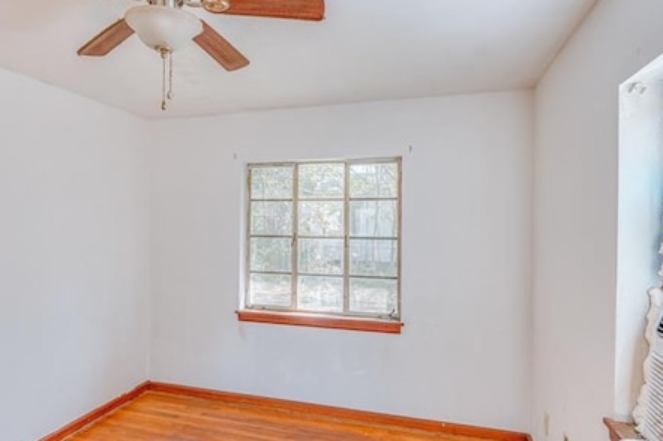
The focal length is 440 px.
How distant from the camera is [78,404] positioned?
2.83m

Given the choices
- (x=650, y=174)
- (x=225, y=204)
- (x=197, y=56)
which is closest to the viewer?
(x=650, y=174)

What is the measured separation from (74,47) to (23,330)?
1.66 metres

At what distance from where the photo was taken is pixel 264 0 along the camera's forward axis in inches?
54.4

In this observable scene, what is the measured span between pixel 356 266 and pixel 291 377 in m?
0.97

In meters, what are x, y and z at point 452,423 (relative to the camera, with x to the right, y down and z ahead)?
(0.80, 1.37, 2.99)

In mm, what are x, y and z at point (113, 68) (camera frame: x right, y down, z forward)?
(-1237, -859, 2370)

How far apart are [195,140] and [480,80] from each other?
2.15 meters

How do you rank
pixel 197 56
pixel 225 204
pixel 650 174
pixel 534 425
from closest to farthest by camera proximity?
pixel 650 174 < pixel 197 56 < pixel 534 425 < pixel 225 204

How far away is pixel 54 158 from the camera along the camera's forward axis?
8.71 ft

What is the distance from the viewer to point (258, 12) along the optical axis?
1.44 metres

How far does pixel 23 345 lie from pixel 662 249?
10.2 feet

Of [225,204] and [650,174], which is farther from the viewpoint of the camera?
[225,204]

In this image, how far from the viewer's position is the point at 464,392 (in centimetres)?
299

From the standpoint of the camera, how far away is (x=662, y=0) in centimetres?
134

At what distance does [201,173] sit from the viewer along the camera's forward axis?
3467 millimetres

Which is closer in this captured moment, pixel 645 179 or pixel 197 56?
pixel 645 179

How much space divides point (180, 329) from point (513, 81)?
9.88 ft

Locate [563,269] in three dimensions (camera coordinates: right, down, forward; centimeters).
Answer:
(113, 24, 226)

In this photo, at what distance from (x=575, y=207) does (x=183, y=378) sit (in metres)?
3.02

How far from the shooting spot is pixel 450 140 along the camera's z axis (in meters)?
3.05

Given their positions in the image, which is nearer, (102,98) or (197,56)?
(197,56)

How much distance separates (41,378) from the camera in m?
2.55
